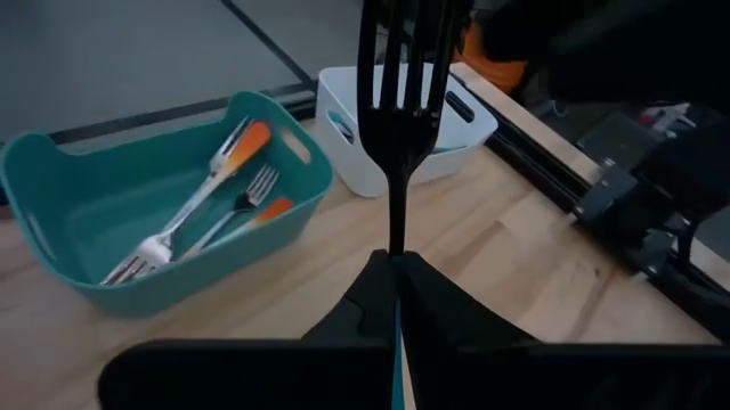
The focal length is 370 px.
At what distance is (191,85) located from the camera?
1759mm

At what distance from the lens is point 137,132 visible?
4.837ft

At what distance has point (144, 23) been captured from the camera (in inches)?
77.62

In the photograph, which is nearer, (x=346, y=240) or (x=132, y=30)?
(x=346, y=240)

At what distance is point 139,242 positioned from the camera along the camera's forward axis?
0.984 feet

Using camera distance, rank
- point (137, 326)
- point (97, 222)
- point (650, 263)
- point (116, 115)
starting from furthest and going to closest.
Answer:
point (116, 115) > point (650, 263) > point (97, 222) > point (137, 326)

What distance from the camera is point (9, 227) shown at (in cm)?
28.1

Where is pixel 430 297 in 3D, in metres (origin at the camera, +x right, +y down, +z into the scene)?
(0.013, 0.018, 0.075)

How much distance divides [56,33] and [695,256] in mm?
2411

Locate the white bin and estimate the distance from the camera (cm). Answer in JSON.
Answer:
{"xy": [351, 161], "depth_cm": 38.9}

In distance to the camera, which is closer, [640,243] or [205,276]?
[205,276]

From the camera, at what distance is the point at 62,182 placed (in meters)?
0.277

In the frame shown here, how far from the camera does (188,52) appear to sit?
192.3cm

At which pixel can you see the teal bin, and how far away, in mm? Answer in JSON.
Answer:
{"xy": [69, 244], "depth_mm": 273}

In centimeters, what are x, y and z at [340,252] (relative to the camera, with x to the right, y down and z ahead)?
(-2.6, 4.2, 36.1)

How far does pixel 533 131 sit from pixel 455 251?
34.3 centimetres

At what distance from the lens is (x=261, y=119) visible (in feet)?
1.177

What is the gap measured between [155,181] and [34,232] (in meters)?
0.128

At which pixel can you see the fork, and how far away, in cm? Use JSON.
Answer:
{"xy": [399, 128], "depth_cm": 9.9}

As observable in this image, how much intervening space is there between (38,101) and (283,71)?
3.648 feet
